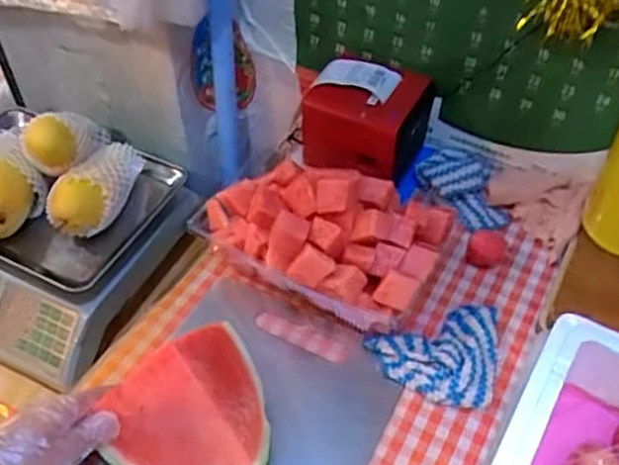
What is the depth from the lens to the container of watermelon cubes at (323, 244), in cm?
69.4
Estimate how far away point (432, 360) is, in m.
0.644
